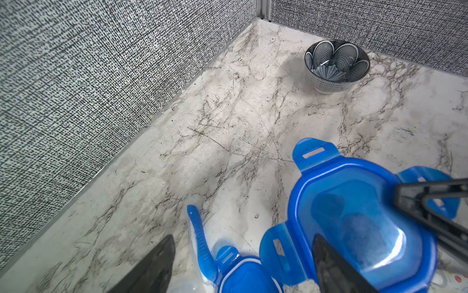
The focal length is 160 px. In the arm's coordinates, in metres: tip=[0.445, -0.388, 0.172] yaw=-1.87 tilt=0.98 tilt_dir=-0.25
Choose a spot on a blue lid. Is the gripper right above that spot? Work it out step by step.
Blue lid: pixel (340, 206)
Where the gripper would land: (247, 245)
Offset right in the picture: about 0.079 m
Offset up in the picture: about 0.024 m
Picture right, in the arm's axes = (cos(yaw), sin(yaw)) = (cos(-1.87), sin(-1.87)) = (-0.295, -0.956)
Picture up, in the arm's axes = (-sin(yaw), cos(yaw)) = (0.956, -0.295)
Move = offset right * picture right + offset up * picture up = 0.079 * (-0.295, -0.956) + 0.024 * (0.956, -0.295) = (0.000, -0.083) m
Target = tip + move = (0.445, -0.388) + (0.000, -0.083) = (0.445, -0.471) m
Length of the move = sqrt(0.000^2 + (-0.083)^2) = 0.083 m
Lined up (within 0.02 m)? 0.083 >= 0.02, so no
